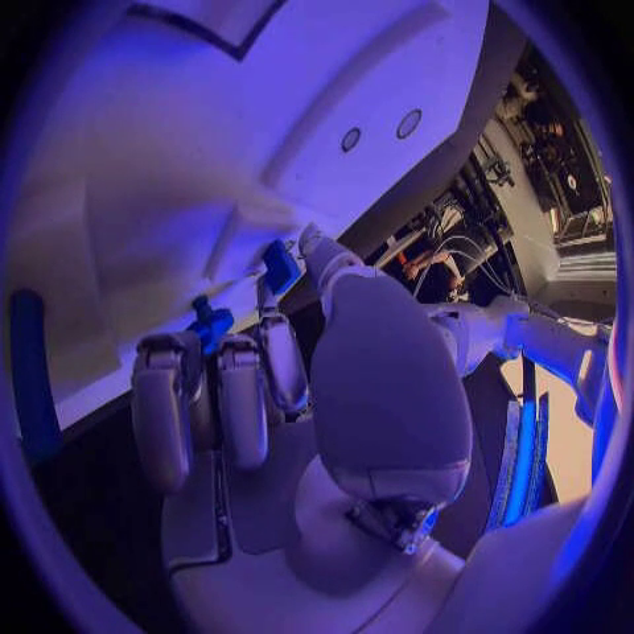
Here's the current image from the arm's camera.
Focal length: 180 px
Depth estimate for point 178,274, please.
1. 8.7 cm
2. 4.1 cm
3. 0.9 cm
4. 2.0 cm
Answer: 1
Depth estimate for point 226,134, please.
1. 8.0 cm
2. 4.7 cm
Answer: 2
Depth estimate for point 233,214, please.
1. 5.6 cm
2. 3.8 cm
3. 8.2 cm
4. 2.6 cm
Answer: 3
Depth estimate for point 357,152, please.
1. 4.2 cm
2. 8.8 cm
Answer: 2
